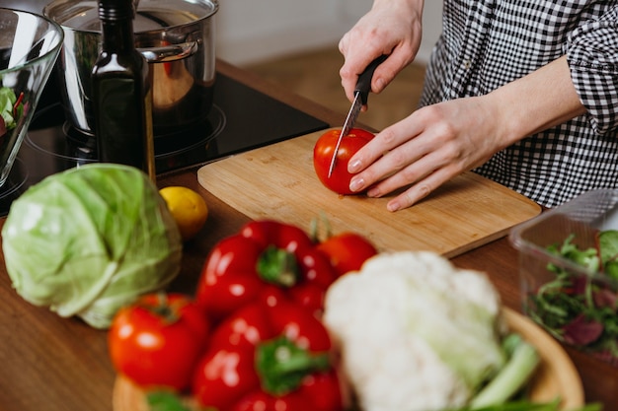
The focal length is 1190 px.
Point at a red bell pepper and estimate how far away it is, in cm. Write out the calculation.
Position in the image: (264, 269)
Edge pixels: (198, 281), (328, 259)
Size in the image = √((328 − 198)² + (281 − 259)²) = 132 px
Real size ≈ 9.8 cm
Depth = focal length × real size ÷ size in the image = 1190 × 9.8 ÷ 132 = 88.3 cm
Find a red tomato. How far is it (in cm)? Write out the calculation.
Position in the image: (158, 340)
Edge pixels: (115, 368), (202, 311)
Size in the image = √((202 − 115)² + (368 − 311)²) = 104 px
Real size ≈ 7.4 cm
Depth = focal length × real size ÷ size in the image = 1190 × 7.4 ÷ 104 = 84.7 cm
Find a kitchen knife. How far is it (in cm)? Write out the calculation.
Position in the image: (356, 104)
Edge pixels: (328, 177), (381, 55)
Size in the image = √((381 − 328)² + (177 − 55)²) = 133 px
Real size ≈ 14.0 cm
Depth = focal length × real size ÷ size in the image = 1190 × 14.0 ÷ 133 = 125.3 cm
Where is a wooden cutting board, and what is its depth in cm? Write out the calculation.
Position in the image: (366, 216)
Edge pixels: (197, 174), (538, 213)
Size in the image = √((538 − 197)² + (213 − 174)²) = 343 px
Real size ≈ 33.6 cm
Depth = focal length × real size ÷ size in the image = 1190 × 33.6 ÷ 343 = 116.6 cm
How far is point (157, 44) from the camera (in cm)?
119.3
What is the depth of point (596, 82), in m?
1.16
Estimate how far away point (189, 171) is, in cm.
123.0
